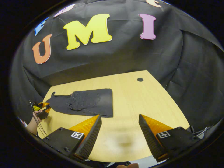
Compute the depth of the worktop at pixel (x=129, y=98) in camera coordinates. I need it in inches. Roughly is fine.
about 19 in

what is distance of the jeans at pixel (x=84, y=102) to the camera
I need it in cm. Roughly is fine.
about 44 cm

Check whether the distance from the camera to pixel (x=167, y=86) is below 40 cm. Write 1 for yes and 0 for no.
0

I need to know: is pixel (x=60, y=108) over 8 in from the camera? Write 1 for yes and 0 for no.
1

